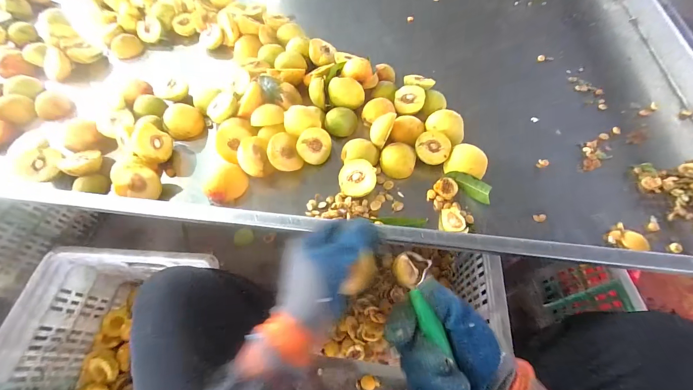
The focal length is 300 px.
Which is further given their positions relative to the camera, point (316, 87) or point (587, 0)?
point (587, 0)

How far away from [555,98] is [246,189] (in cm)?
58.7

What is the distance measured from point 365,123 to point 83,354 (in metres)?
0.777

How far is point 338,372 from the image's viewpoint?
0.690 metres

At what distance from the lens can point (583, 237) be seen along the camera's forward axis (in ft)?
1.376

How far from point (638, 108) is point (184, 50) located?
91.4 cm

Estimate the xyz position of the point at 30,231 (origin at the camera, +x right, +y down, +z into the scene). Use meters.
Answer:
(-0.778, 0.090, 0.728)

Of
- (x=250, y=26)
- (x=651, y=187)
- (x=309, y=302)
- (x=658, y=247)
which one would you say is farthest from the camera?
(x=250, y=26)

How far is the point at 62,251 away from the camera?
22.74 inches

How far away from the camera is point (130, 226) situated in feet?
2.851

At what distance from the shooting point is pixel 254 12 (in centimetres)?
70.2

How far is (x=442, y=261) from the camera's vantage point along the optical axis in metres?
0.777

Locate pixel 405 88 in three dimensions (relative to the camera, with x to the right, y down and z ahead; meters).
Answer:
(0.106, -0.192, 0.531)

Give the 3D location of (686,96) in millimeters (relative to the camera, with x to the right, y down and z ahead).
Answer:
(606, -176, 526)

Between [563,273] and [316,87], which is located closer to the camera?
[316,87]

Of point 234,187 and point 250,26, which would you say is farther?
point 250,26

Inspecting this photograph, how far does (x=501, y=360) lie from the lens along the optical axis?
265 millimetres

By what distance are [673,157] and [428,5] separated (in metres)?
0.580

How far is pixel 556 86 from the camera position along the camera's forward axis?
0.570 m

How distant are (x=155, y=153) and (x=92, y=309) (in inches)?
17.83

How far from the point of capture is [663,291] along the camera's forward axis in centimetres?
66.9

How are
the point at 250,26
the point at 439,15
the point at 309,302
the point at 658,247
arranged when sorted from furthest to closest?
the point at 439,15 > the point at 250,26 > the point at 658,247 > the point at 309,302

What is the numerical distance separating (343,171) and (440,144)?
0.160m
